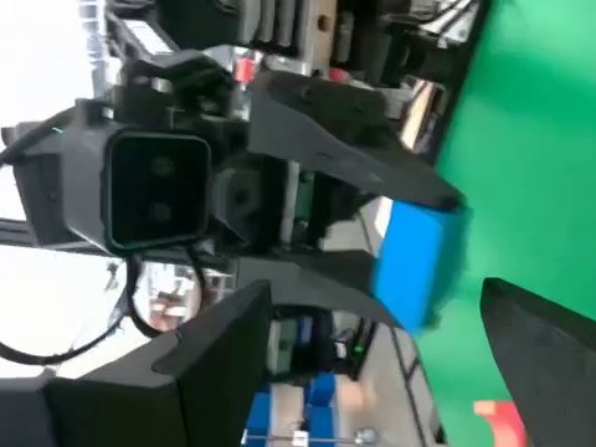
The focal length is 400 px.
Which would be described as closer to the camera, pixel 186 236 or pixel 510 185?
pixel 186 236

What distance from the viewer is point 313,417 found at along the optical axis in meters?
3.049

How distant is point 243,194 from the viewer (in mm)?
167

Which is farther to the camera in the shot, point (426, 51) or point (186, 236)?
point (426, 51)

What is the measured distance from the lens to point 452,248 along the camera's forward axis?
9.9 cm

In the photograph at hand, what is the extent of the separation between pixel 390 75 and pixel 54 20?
342.3cm

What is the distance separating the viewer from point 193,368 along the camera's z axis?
63mm

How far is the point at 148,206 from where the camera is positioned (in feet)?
0.513

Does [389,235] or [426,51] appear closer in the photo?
[389,235]

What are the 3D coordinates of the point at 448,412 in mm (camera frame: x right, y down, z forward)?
(175, 220, 449)

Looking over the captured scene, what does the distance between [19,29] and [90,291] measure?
6.384 feet

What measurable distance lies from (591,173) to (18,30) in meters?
3.647

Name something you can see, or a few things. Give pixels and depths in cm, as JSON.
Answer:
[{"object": "cube", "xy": [421, 261], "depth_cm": 10.0}]

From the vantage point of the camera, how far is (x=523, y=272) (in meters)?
0.358

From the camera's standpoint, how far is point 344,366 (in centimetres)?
80.5

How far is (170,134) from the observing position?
15.7 cm

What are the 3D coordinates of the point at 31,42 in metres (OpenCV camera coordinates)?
(-1.876, -1.279, 3.017)

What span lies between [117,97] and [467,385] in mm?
432
